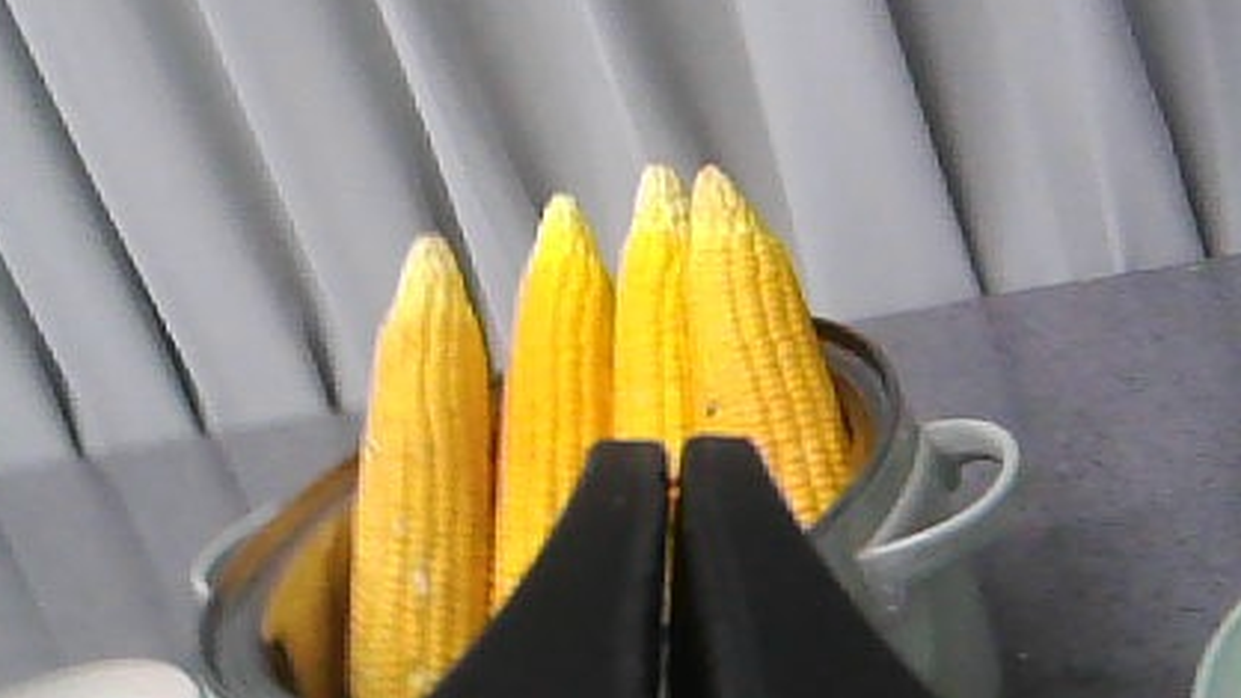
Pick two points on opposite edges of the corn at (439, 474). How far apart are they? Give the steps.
Real size ≈ 4.5 cm
Edges: (362, 472), (489, 476)
Size in pixels = sqrt((489 - 362)^2 + (476 - 472)^2) = 127 px
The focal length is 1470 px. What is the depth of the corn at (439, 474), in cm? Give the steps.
Distance = focal length * real size / size in pixels = 1470 * 4.5 / 127 = 52.1 cm
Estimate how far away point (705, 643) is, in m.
0.089
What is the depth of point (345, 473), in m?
0.552
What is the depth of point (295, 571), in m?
0.510
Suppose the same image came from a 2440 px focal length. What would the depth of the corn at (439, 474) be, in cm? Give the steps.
Distance = focal length * real size / size in pixels = 2440 * 4.5 / 127 = 86.5 cm
